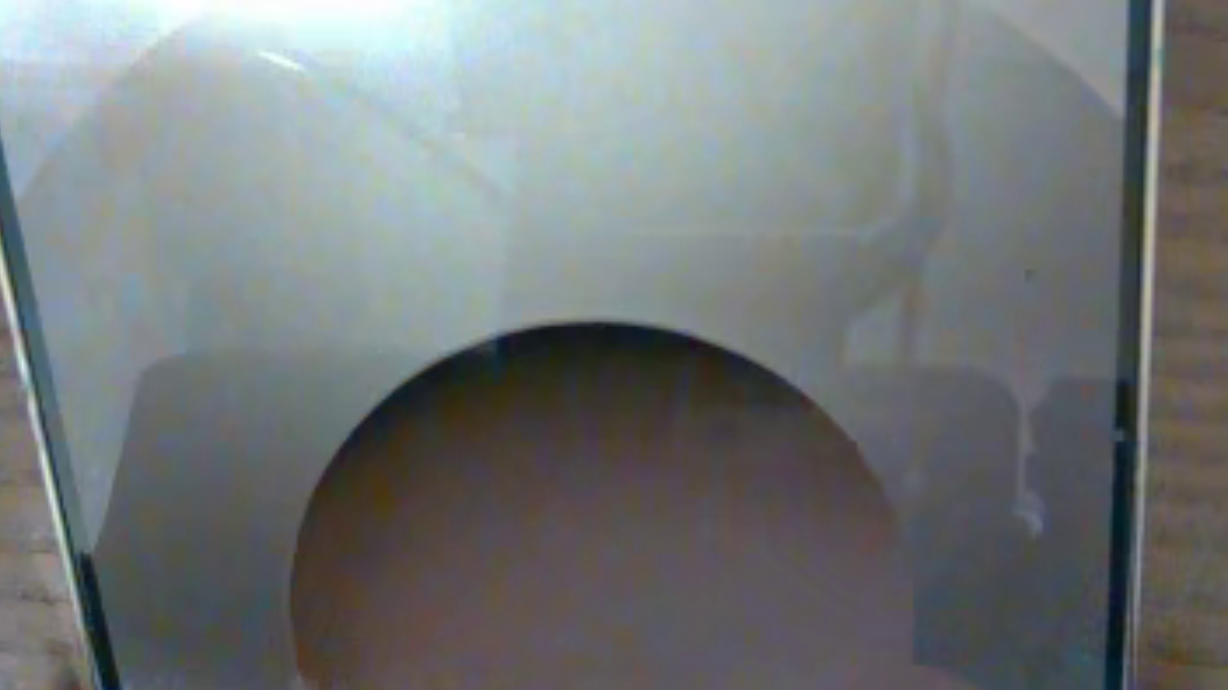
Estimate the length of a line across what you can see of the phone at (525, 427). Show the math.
Real span ≈ 8.5 cm
Edge pixels: (36, 427), (1142, 427)
Span in the image = 1142 - 36 = 1106 px
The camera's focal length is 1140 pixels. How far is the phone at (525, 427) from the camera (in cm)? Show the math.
Distance = focal length × real span / span in the image = 1140 × 8.5 / 1106 = 8.8 cm
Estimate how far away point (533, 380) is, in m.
0.09
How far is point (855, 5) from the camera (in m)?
0.08
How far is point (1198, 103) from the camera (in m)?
0.08
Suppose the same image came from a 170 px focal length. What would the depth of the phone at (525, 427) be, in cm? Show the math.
Distance = focal length × real span / span in the image = 170 × 8.5 / 1106 = 1.3 cm
